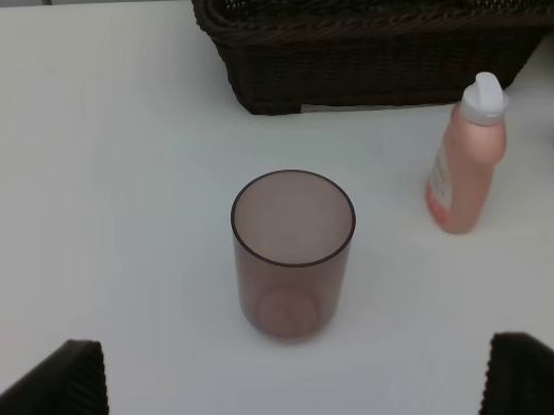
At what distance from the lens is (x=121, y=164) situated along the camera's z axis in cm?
50.9

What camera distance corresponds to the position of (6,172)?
500mm

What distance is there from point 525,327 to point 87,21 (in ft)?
1.576

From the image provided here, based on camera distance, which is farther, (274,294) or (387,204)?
(387,204)

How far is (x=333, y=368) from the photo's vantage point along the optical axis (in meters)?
0.404

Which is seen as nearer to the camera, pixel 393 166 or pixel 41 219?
pixel 41 219

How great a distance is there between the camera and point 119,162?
51.0cm

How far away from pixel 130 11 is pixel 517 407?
612 mm

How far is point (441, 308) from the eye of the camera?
0.434 metres

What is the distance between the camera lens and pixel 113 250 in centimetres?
45.6

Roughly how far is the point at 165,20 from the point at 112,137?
6.62 inches

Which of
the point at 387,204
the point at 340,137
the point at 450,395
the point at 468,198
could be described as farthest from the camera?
the point at 340,137

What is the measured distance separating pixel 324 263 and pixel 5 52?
16.41 inches

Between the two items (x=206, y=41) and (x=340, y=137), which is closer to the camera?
(x=340, y=137)

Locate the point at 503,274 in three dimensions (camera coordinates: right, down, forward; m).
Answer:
(0.158, 0.047, 0.453)

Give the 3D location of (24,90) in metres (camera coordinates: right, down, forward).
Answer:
(-0.221, -0.103, 0.562)

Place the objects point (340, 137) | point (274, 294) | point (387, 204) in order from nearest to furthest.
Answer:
point (274, 294), point (387, 204), point (340, 137)

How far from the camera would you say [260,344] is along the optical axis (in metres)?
0.413

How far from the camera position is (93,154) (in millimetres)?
515

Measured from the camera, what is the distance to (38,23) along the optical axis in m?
0.624

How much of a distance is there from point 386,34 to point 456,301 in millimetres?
198

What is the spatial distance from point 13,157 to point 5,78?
0.101 meters

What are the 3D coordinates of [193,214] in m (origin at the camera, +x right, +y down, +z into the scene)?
(-0.063, 0.005, 0.479)
